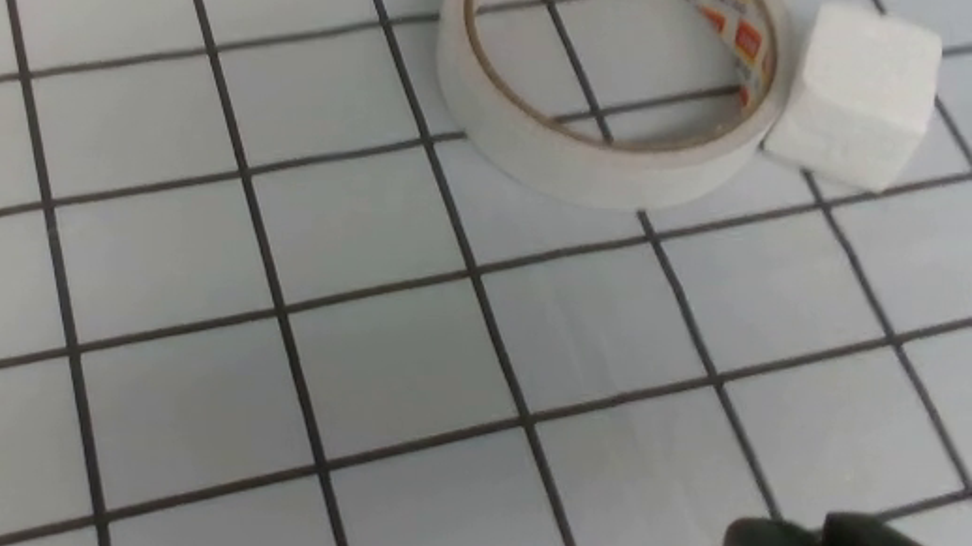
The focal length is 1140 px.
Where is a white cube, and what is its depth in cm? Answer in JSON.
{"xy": [852, 122], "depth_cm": 32.6}
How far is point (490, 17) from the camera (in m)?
0.361
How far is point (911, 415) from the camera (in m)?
0.304
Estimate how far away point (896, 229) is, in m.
0.336
